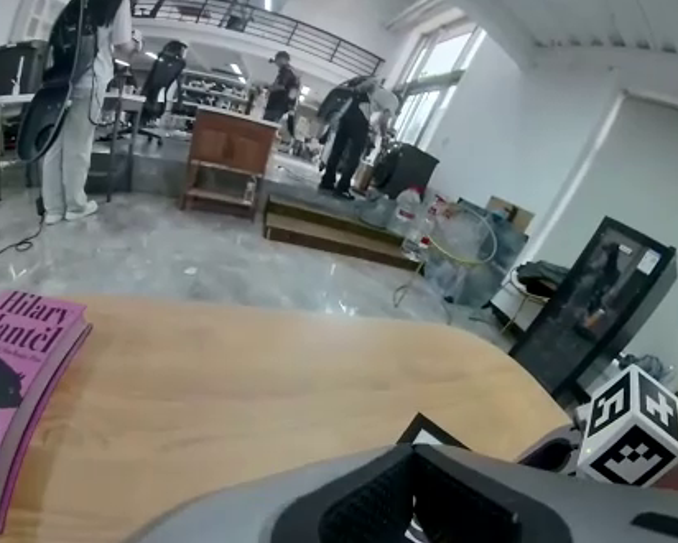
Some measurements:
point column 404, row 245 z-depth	91.7 inches.
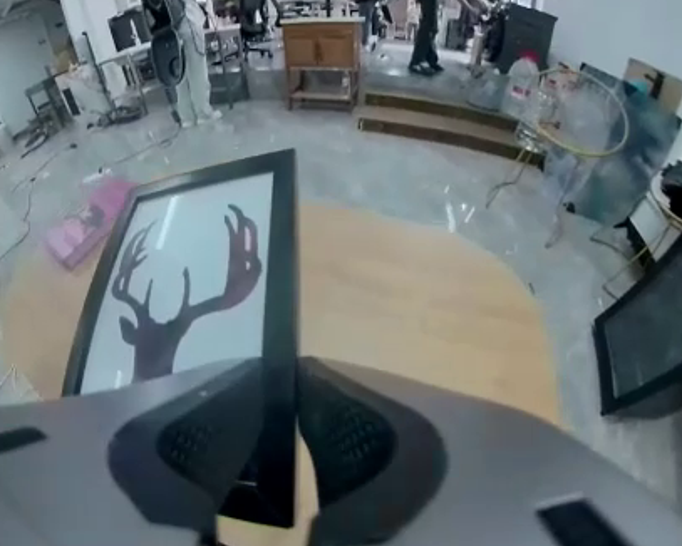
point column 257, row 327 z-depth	4.7 inches.
